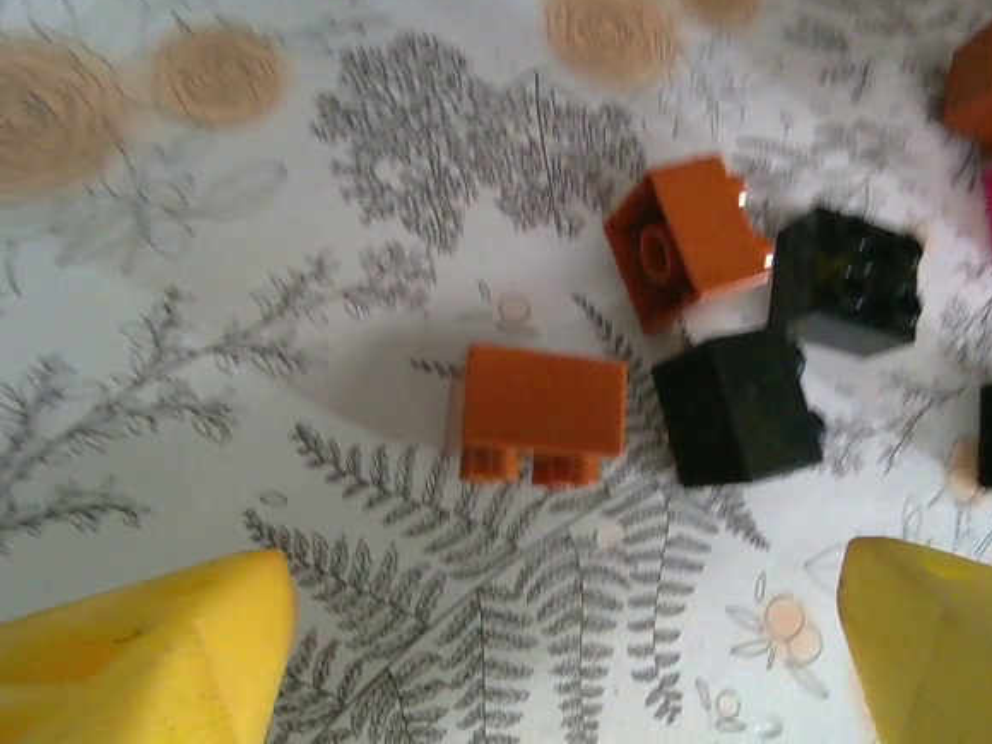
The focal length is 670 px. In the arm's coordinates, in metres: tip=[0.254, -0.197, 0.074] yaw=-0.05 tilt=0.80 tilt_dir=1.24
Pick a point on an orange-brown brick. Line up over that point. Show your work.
Orange-brown brick: at (686, 247)
Going straight down, the gripper lands at: (494, 568)
Gap right in the image ≈ 0.035 m
Gap up in the image ≈ 0.066 m
Image right, in the arm's axes = (cos(yaw), sin(yaw)) = (cos(-0.05), sin(-0.05)) = (0.999, -0.050)
Image up, in the arm's axes = (-sin(yaw), cos(yaw)) = (0.050, 0.999)
Move = gap right * image right + gap up * image up = 0.035 * (0.999, -0.050) + 0.066 * (0.050, 0.999) = (0.038, 0.064) m
Target = tip + move = (0.254, -0.197) + (0.038, 0.064) = (0.292, -0.133) m
Length of the move = sqrt(0.038^2 + 0.064^2) = 0.074 m
Lined up before the move (within 0.02 m)? 0.074 >= 0.02, so no
